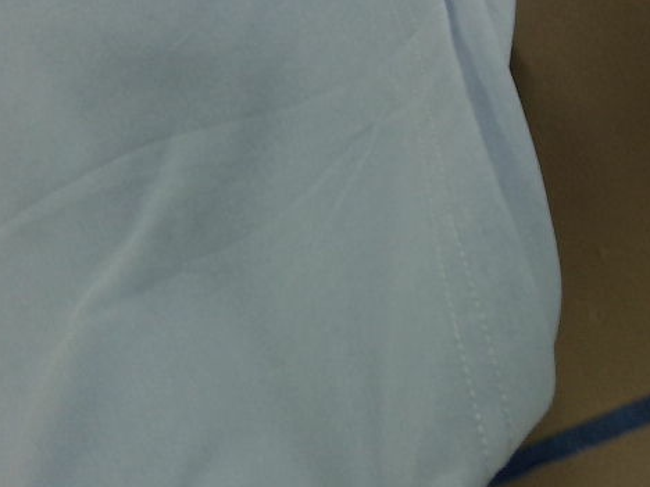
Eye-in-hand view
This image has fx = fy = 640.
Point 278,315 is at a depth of 241 millimetres.
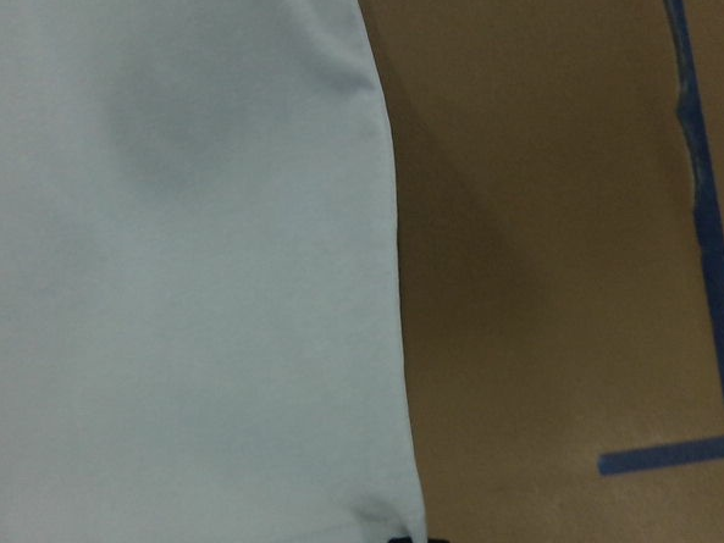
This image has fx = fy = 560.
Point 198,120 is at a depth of 249 millimetres.
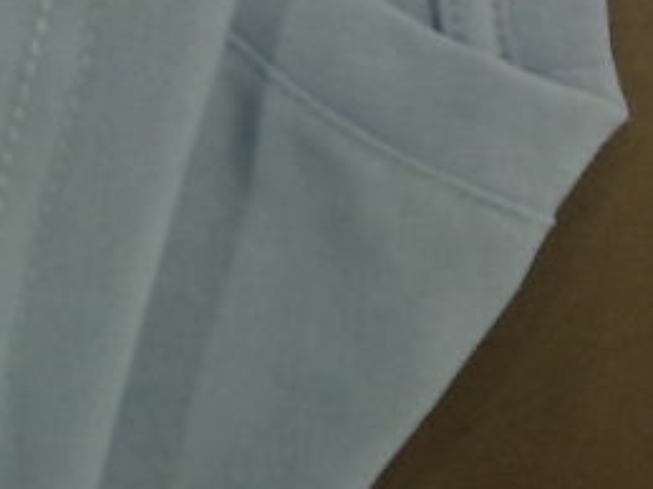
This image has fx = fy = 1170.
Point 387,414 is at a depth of 165 millimetres.
